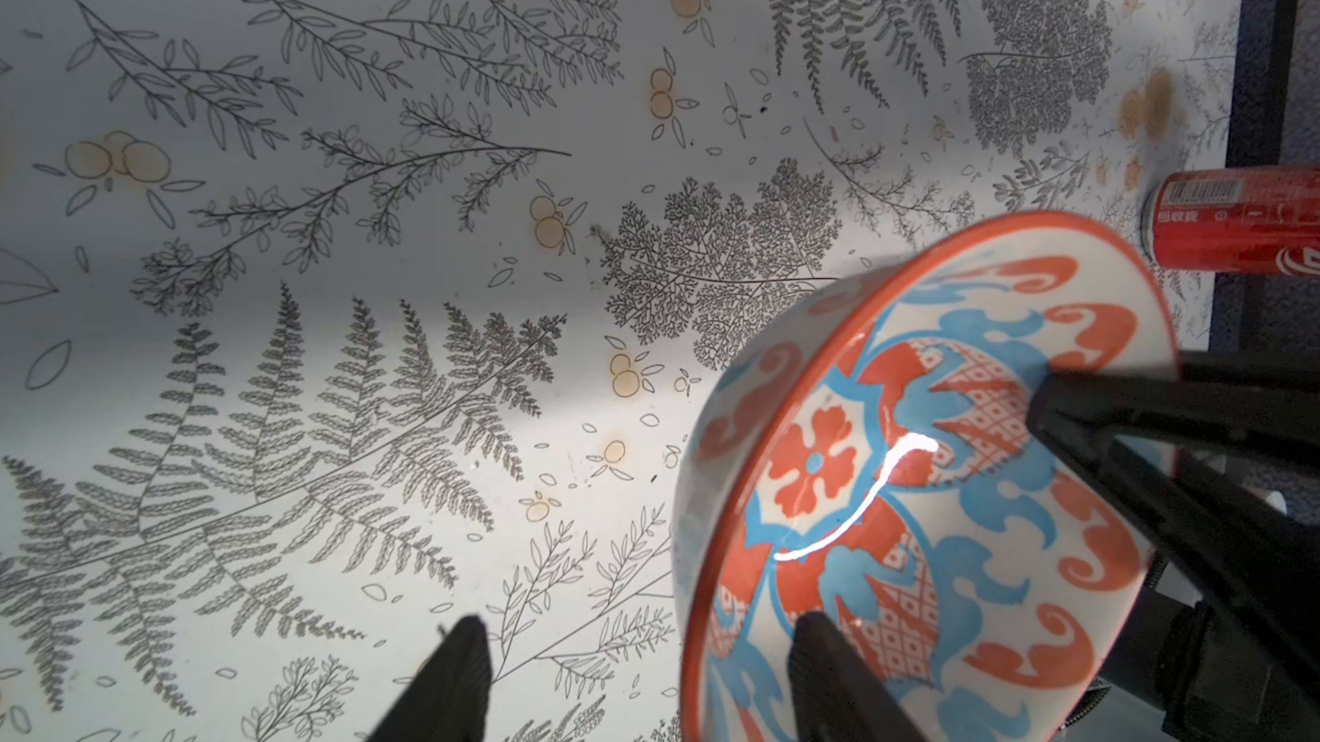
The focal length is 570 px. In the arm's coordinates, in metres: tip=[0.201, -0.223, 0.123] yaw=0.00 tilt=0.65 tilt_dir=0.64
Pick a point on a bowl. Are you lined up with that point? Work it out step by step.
Bowl: at (876, 500)
Where the gripper would land if lowered straight down: (463, 452)
Gap right in the picture ≈ 0.083 m
Gap up in the picture ≈ -0.001 m
Picture right, in the arm's axes = (cos(yaw), sin(yaw)) = (cos(0.00), sin(0.00)) = (1.000, 0.000)
Picture up, in the arm's axes = (-sin(yaw), cos(yaw)) = (0.000, 1.000)
Move = gap right × picture right + gap up × picture up = 0.083 × (1.000, 0.000) + (-0.001) × (0.000, 1.000) = (0.083, -0.001) m
New position = tip + move = (0.201, -0.223) + (0.083, -0.001) = (0.284, -0.224) m
Length of the move = √(0.083² + (-0.001)²) = 0.083 m
Lined up (within 0.02 m)? 0.083 ≥ 0.02, so no
